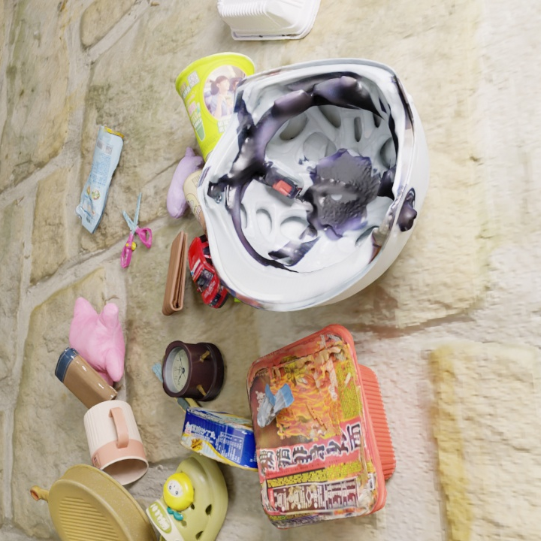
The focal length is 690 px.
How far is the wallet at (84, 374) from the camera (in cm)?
112.9
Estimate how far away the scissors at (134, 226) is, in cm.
116.7
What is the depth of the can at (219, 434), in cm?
85.2
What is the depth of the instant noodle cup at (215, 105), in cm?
92.5
